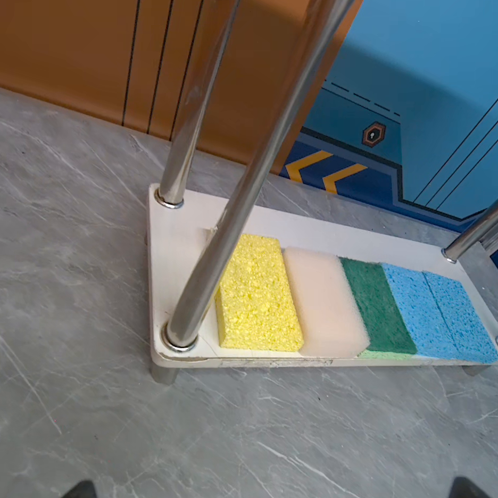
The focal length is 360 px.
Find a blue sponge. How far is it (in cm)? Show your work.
Pixel: (476, 349)
Edges: (447, 278), (479, 362)
Span in the image = sqrt((479 - 447)^2 + (362 - 278)^2) = 90 px
True span: about 11.9 cm
Distance = focal length * true span / span in the image = 360 * 11.9 / 90 = 47.6 cm
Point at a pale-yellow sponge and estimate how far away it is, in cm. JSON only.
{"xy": [257, 318], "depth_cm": 31.2}
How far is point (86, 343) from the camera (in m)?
0.316
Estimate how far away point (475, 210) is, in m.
0.846
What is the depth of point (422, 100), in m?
0.616
